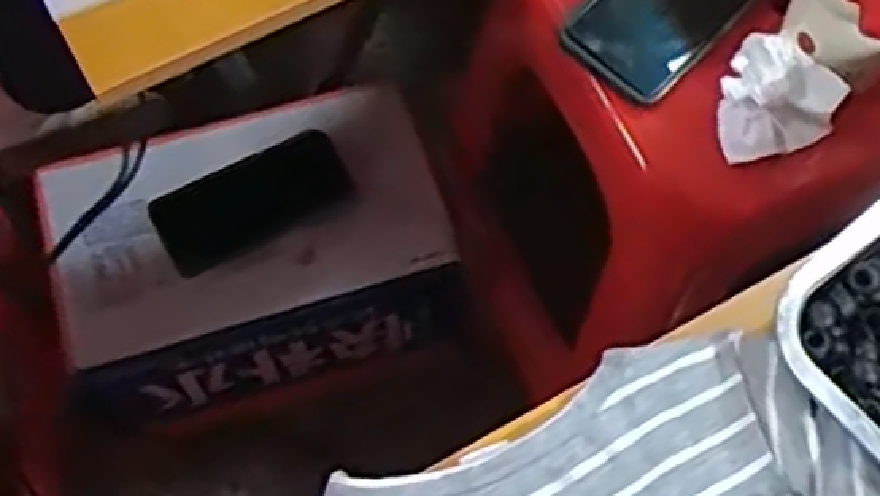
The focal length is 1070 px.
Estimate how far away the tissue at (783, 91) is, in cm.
63.6
